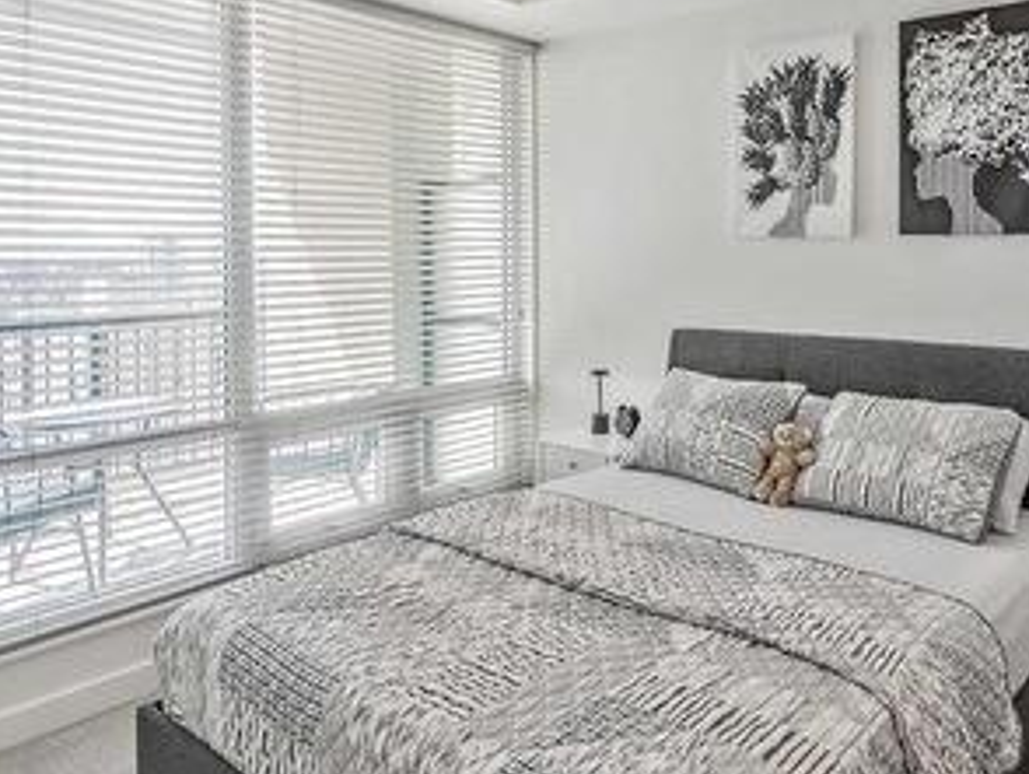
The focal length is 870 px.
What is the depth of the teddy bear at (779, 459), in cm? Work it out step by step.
Opposite edges: (802, 424), (764, 504)
Real size ≈ 26.9 cm
Size in the image = √((802 - 764)² + (504 - 424)²) = 89 px
Distance from the camera = focal length · real size / size in the image = 870 · 26.9 / 89 = 263.0 cm
